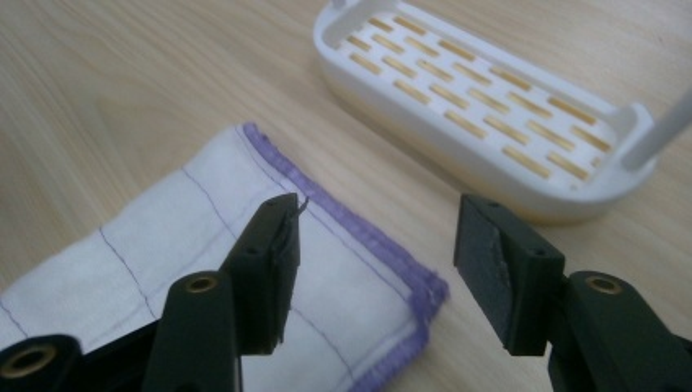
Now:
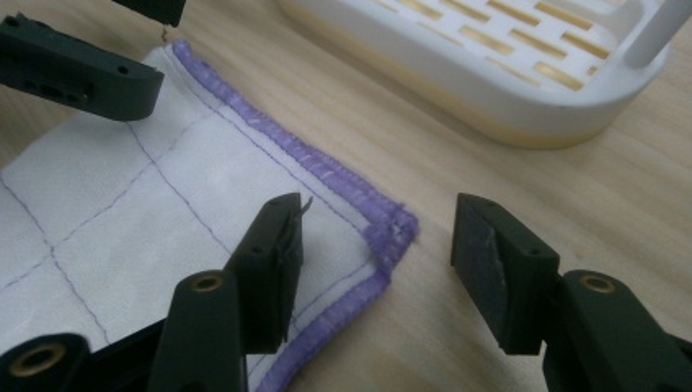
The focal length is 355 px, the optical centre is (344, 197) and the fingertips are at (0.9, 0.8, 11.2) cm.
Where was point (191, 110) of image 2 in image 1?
[258, 181]
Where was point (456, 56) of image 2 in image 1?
[477, 149]
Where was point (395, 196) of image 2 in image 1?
[429, 265]
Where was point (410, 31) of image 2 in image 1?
[437, 123]
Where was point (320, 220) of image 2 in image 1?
[369, 285]
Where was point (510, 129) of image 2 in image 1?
[526, 211]
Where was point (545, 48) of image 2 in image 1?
[556, 139]
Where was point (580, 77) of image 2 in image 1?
[585, 167]
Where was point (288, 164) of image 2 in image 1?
[341, 234]
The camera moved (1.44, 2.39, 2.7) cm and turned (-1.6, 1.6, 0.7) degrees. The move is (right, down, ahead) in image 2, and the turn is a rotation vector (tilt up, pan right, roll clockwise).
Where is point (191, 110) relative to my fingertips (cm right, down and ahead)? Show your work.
In image 1: (258, 181)
Lens distortion: small
With the camera's turn undone = (258, 181) rotated by (1.6, -1.6, -0.7) degrees = (247, 172)
Disparity in y = 172 - 110 = 62 px
Pixels from centre = 172 - 197 = -25 px
Depth = (focal length * move down - pixels from centre * move ahead) / disparity = (355 * 2.39 - (-25) * 2.7) / 62 = (848.45 - (-67.5)) / 62 = 915.95 / 62 = 14.8 cm
Right of the camera = (x - centre x) * depth / focal length = (191 - 344) * 14.8 / 355 = -6.4 cm
Down from the camera = (y - centre y) * depth / focal length = (110 - 197) * 14.8 / 355 = -3.6 cm
Offset = (right, down, depth) - fingertips = (-6.4, -3.6, 14.8) - (0.9, 0.8, 11.2) = (-7.3, -4.4, 3.6) cm
Between the fingers? no
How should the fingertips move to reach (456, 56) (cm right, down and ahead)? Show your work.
In image 1: (477, 149)
Lens distortion: small
With the camera's turn undone = (477, 149) rotated by (1.6, -1.6, -0.7) degrees = (466, 138)
Disparity in y = 138 - 56 = 82 px
Pixels from centre = 138 - 197 = -59 px
Depth = (focal length * move down - pixels from centre * move ahead) / disparity = (355 * 2.39 - (-59) * 2.7) / 82 = (848.45 - (-159.3)) / 82 = 1007.75 / 82 = 12.3 cm
Right of the camera = (x - centre x) * depth / focal length = (456 - 344) * 12.3 / 355 = 3.9 cm
Down from the camera = (y - centre y) * depth / focal length = (56 - 197) * 12.3 / 355 = -4.9 cm
Offset = (right, down, depth) - fingertips = (3.9, -4.9, 12.3) - (0.9, 0.8, 11.2) = (3.0, -5.7, 1.1) cm
Between the fingers? no
